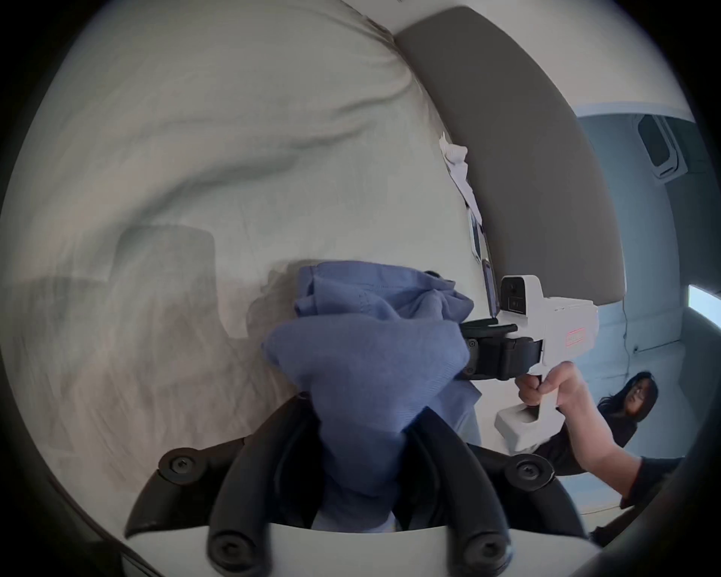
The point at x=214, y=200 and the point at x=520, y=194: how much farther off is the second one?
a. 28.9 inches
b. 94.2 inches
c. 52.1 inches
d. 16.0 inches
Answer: d
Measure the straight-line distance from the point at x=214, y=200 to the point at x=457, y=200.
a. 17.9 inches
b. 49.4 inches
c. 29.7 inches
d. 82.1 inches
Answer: a
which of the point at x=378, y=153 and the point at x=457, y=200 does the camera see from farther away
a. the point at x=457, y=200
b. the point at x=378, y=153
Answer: a
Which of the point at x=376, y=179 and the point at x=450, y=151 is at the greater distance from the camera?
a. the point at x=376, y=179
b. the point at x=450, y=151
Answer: b
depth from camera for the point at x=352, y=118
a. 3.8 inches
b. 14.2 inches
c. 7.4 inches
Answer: c
